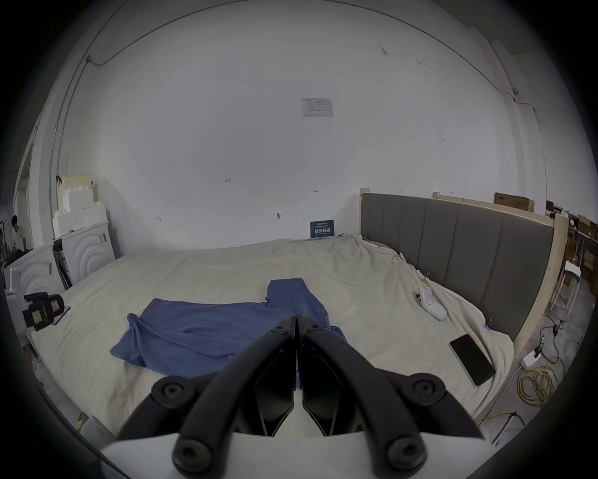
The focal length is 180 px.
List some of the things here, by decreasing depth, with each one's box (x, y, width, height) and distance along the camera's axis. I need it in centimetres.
1. white handheld device: [416, 286, 31, 35]; 41.6 cm
2. blue folded shirt: [110, 278, 235, 100]; 35.2 cm

